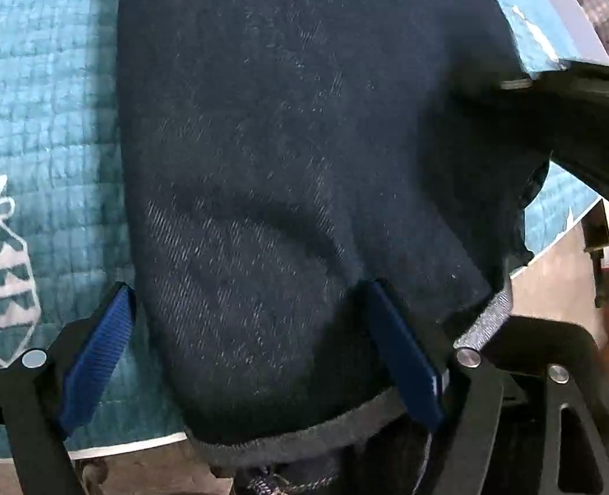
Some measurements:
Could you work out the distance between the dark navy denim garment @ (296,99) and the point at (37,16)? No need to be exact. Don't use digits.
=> Fifteen centimetres
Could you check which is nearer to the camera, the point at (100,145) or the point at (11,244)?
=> The point at (11,244)
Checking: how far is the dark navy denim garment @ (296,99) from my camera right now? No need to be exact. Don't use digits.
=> Thirteen centimetres
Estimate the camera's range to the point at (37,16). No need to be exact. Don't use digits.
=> Twelve centimetres
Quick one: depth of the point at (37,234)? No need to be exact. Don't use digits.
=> Twelve centimetres
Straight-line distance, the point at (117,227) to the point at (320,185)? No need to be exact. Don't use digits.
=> Nine centimetres
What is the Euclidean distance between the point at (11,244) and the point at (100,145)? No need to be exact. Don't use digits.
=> Six centimetres
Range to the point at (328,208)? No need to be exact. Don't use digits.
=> Thirteen centimetres
